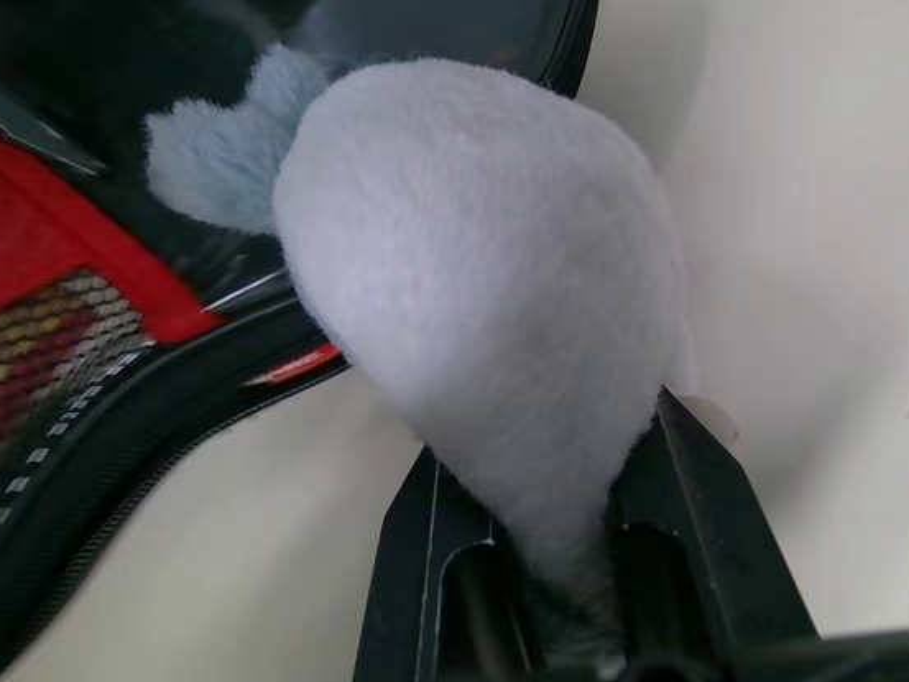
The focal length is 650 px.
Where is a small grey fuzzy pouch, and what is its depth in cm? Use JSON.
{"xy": [482, 276], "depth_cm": 5.9}
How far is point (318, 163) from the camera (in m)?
0.065
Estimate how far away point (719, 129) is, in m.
0.165
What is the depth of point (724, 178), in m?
0.161
